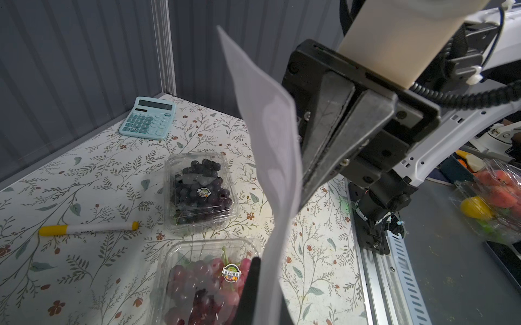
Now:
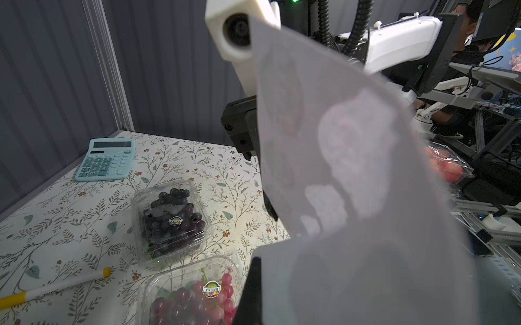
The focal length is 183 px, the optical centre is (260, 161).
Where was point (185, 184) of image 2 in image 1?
[217, 157]
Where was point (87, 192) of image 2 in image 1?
[128, 146]
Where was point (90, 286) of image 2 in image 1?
[120, 235]
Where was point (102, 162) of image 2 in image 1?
[144, 120]
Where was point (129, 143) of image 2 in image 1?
[170, 106]
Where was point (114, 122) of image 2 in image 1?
[159, 84]
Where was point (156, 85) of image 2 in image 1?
[203, 52]
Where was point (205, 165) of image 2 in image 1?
[238, 142]
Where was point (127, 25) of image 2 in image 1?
out of view
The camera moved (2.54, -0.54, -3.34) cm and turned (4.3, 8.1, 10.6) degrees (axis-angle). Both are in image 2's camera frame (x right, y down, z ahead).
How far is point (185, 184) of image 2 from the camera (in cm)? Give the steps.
In image 1: (217, 157)
Lens distortion: small
Corrected for the turn = (217, 157) rotated by (-4.3, -8.1, -10.6) degrees = (190, 182)
Disparity in x = 190 - 185 = 5 px, too small to triangulate
Estimated depth ≈ 44.8 cm
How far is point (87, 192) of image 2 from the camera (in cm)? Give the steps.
In image 1: (128, 146)
Lens distortion: small
Corrected for the turn = (128, 146) rotated by (-4.3, -8.1, -10.6) degrees = (84, 189)
Disparity in x = 84 - 87 = -3 px, too small to triangulate
Estimated depth ≈ 46.3 cm
